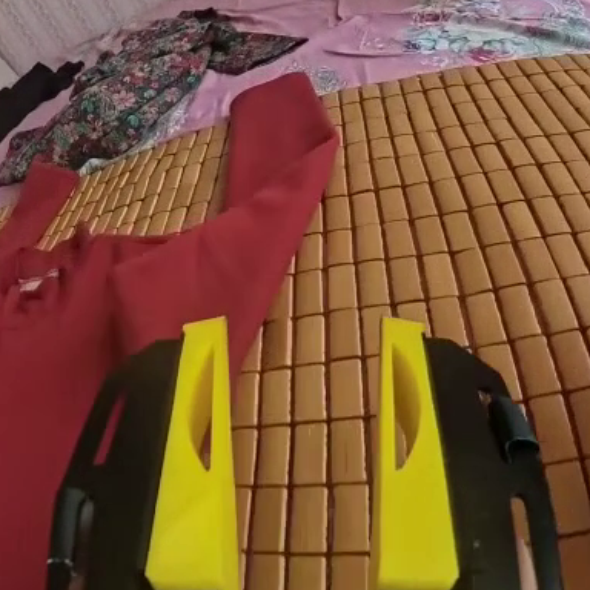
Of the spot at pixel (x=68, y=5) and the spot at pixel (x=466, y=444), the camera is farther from the spot at pixel (x=68, y=5).
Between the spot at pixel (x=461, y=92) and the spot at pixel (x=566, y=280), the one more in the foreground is the spot at pixel (x=566, y=280).
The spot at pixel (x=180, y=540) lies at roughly 6.2 centimeters from the camera.
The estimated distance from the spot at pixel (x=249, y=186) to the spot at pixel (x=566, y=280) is 28.8 centimeters.
